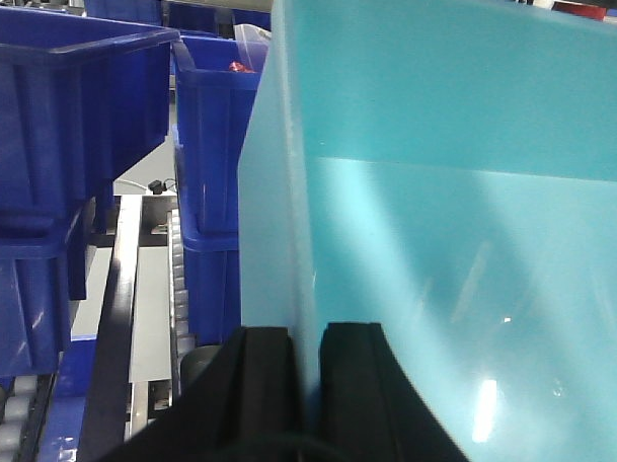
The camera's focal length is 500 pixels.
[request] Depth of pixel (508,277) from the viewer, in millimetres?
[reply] 241 millimetres.
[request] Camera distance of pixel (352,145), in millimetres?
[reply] 239 millimetres.
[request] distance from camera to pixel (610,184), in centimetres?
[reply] 29.6 centimetres.
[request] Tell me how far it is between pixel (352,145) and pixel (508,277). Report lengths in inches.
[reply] 3.8 inches.
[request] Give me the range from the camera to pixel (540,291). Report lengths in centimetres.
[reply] 24.5 centimetres.
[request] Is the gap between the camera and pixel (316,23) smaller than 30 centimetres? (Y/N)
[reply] Y.
